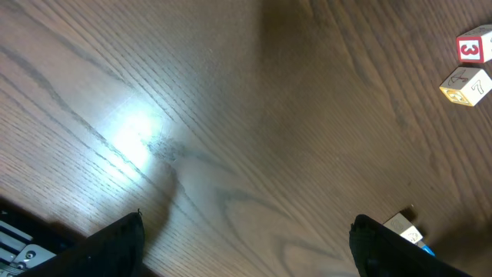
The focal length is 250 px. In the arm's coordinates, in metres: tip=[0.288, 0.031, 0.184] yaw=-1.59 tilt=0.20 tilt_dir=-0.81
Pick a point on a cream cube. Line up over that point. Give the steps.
Cream cube: at (473, 42)
Where the gripper would land: (222, 114)
Offset right in the image ≈ 0.269 m
Offset up in the image ≈ 0.079 m
Image right, in the arm's axes = (cos(yaw), sin(yaw)) = (cos(-1.59), sin(-1.59)) = (-0.019, -1.000)
Image up, in the arm's axes = (-sin(yaw), cos(yaw)) = (1.000, -0.019)
Move = offset right × image right + offset up × image up = 0.269 × (-0.019, -1.000) + 0.079 × (1.000, -0.019) = (0.074, -0.271) m
New position = tip + move = (0.288, 0.031) + (0.074, -0.271) = (0.362, -0.240) m
Length of the move = √(0.074² + (-0.271)²) = 0.281 m
Already lined up (within 0.02 m)? 0.281 ≥ 0.02, so no
